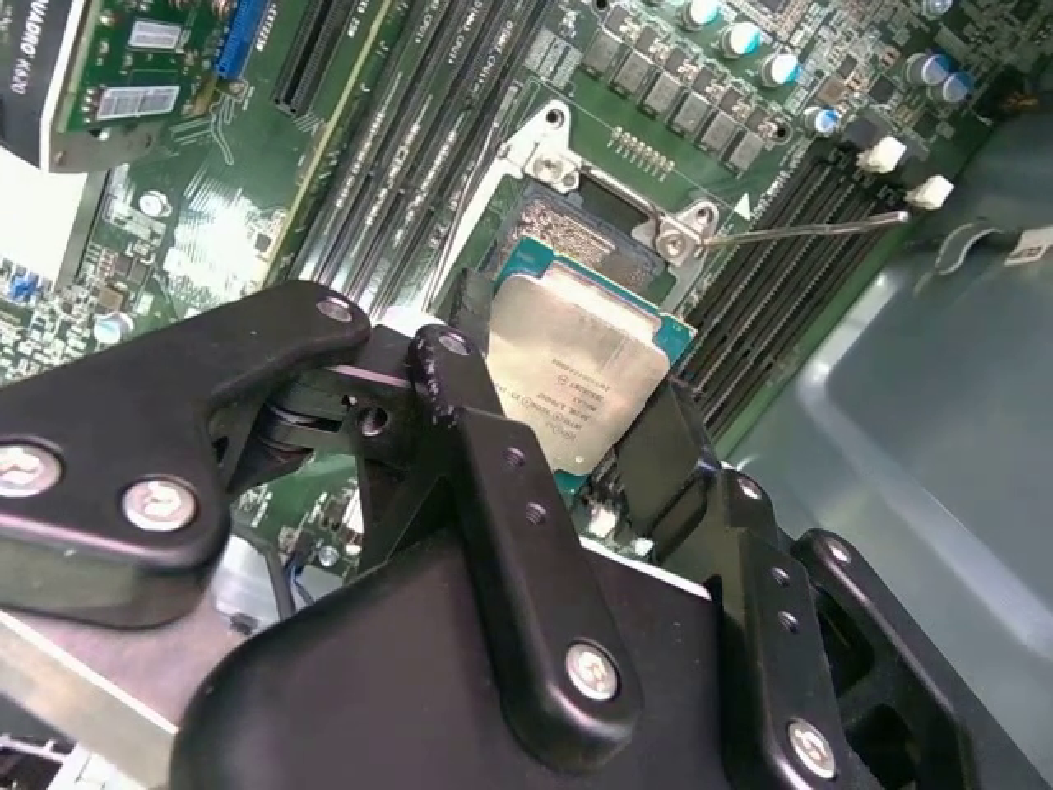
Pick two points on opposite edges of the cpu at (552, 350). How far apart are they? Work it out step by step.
Real size ≈ 4.2 cm
Edges: (492, 306), (638, 414)
Size in pixels = √((638 − 492)² + (414 − 306)²) = 182 px
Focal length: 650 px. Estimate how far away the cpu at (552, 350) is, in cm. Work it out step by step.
Distance from the camera = focal length × real size / size in pixels = 650 × 4.2 / 182 = 15.0 cm
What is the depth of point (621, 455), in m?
0.152
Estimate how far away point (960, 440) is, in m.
0.169
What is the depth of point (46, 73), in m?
0.121
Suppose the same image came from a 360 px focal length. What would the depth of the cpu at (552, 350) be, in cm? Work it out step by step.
Distance from the camera = focal length × real size / size in pixels = 360 × 4.2 / 182 = 8.3 cm
